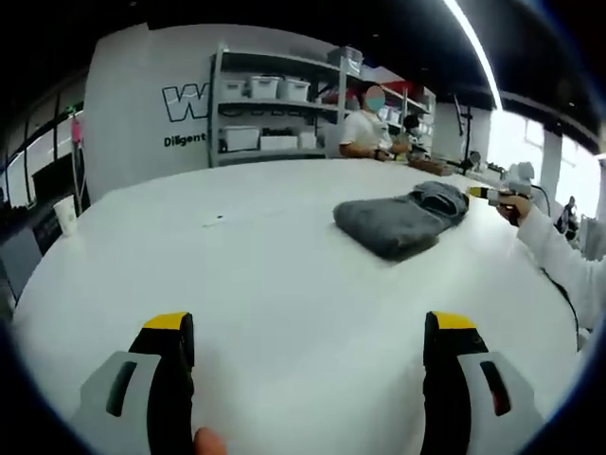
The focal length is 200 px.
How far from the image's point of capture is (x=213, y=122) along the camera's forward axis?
152.9cm

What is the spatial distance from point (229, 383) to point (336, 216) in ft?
0.840

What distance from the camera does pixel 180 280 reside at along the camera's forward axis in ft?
0.579

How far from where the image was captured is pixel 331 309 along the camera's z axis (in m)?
0.160

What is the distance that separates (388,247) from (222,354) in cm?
20.5

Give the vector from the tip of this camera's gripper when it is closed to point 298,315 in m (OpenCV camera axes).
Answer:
(-0.004, 0.021, 0.029)

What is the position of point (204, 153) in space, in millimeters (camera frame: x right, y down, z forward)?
(-1255, -909, 2102)

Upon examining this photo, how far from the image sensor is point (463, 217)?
382mm

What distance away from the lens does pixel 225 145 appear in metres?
1.931

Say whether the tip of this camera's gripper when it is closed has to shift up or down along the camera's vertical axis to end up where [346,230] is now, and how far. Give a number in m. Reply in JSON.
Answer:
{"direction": "up", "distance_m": 0.046}

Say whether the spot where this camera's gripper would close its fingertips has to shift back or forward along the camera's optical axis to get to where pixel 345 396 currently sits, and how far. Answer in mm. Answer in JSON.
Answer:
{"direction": "back", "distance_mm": 35}

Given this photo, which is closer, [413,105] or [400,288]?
[400,288]

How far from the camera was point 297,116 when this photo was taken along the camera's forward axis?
8.455 feet

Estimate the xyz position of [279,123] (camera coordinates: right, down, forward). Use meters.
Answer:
(-0.375, -1.432, 2.493)

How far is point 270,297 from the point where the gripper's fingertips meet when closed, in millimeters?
56

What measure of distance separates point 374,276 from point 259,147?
221.9 cm

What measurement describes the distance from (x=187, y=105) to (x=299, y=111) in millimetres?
1553

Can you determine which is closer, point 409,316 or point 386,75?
point 409,316

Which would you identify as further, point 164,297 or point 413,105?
point 413,105

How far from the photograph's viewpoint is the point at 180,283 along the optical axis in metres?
0.171

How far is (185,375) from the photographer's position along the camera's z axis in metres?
0.058

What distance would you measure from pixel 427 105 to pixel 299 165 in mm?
4747

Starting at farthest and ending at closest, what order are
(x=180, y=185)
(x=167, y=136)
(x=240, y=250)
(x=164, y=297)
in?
(x=167, y=136), (x=180, y=185), (x=240, y=250), (x=164, y=297)

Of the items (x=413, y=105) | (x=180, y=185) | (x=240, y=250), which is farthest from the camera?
(x=413, y=105)

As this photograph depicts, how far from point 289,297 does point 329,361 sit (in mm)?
71

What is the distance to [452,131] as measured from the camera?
3943 mm

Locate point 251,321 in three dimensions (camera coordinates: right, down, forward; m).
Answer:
(-0.044, 0.075, 0.144)
